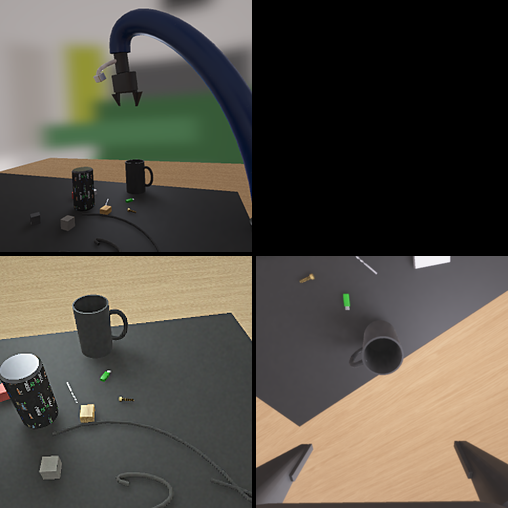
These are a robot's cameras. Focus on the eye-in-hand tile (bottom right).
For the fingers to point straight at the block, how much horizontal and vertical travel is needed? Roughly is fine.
right 7 centimetres, up 17 centimetres
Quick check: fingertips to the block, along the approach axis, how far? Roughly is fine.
29 centimetres
